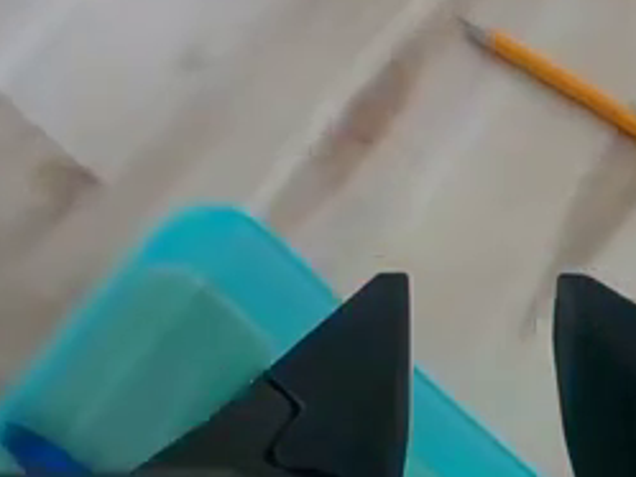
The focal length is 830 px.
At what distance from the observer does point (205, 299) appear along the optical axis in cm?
26.9

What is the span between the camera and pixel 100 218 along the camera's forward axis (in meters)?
0.259

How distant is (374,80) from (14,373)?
0.150 metres

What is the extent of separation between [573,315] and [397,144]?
0.211 metres

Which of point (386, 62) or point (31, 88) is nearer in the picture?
point (31, 88)

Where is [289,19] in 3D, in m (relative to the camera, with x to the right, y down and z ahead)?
(-0.009, -0.076, 0.286)

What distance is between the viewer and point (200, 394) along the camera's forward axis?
0.267m

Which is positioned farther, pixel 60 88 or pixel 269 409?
pixel 60 88

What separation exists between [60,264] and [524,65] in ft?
0.612

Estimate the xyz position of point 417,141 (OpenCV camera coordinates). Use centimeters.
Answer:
(3.7, -3.6, 30.2)

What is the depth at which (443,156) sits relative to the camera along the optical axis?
1.001 feet

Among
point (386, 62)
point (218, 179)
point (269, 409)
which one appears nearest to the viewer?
point (269, 409)

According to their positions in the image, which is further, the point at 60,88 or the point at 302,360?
the point at 60,88

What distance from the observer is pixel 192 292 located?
268 mm

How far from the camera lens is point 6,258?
0.249m

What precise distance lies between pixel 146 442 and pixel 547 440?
0.149 m

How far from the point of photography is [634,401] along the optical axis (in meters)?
0.076

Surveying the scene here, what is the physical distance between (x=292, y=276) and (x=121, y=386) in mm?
63

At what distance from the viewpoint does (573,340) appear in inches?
3.61

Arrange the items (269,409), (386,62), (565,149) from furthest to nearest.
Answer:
(565,149)
(386,62)
(269,409)

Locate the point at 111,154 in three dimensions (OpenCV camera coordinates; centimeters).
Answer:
(-6.2, -2.6, 26.1)

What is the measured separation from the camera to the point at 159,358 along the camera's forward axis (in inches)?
10.36

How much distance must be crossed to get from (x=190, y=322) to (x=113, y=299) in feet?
0.079
